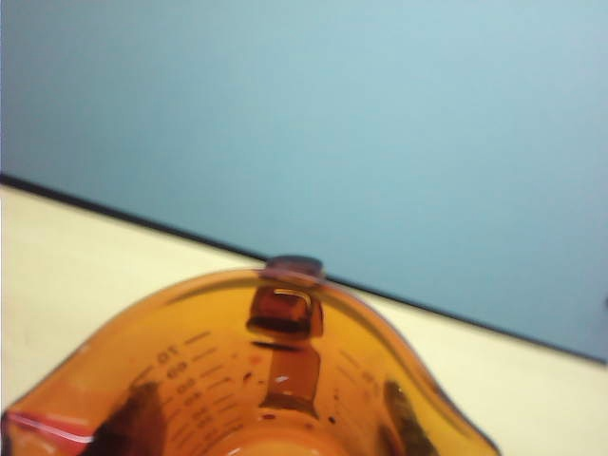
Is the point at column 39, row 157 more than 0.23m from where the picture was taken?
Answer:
yes
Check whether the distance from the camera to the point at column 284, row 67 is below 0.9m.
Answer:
yes
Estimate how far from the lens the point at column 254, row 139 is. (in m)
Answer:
0.46
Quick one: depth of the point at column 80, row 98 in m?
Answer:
0.48
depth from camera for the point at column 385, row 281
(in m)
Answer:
0.52
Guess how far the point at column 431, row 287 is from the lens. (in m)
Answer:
0.52
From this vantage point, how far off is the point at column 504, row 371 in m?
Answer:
0.47
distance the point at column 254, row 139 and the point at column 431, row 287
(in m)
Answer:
0.27
